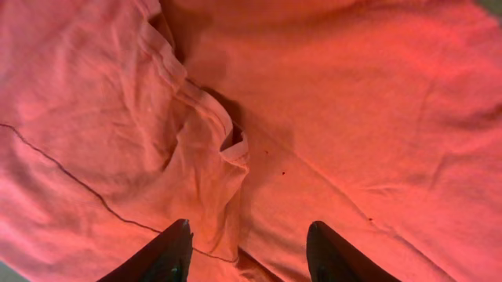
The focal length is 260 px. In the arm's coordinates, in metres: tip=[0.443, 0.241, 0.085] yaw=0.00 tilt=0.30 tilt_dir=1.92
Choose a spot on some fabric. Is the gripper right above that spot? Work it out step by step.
Fabric: at (356, 82)
Spot straight below the gripper: (262, 169)
Offset right in the picture ≈ 0.061 m
Offset up in the picture ≈ 0.062 m
Picture right, in the arm's axes = (cos(yaw), sin(yaw)) = (cos(0.00), sin(0.00)) = (1.000, 0.000)
Picture up, in the arm's axes = (-sin(yaw), cos(yaw)) = (0.000, 1.000)
Move = offset right × picture right + offset up × picture up = 0.061 × (1.000, 0.000) + 0.062 × (0.000, 1.000) = (0.061, 0.062) m
Target = tip + move = (0.443, 0.241) + (0.061, 0.062) = (0.504, 0.303) m
Distance to move = √(0.061² + 0.062²) = 0.087 m
Lined up (within 0.02 m)? 0.087 ≥ 0.02, so no
